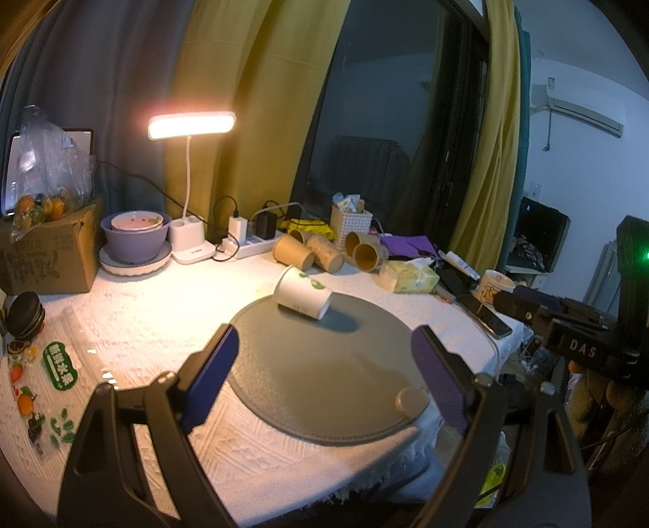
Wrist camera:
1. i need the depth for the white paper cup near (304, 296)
Somewhere near 41.1 cm.
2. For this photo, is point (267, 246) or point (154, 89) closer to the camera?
Point (154, 89) is nearer the lens.
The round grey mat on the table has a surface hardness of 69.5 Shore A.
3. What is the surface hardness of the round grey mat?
69.5 Shore A
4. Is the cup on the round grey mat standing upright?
No, it's lying on its side.
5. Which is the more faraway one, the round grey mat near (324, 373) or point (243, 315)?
Point (243, 315) is further.
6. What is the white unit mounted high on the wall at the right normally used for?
It is an air conditioner, used for cooling or heating the room.
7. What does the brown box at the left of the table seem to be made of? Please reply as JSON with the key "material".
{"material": "cardboard"}
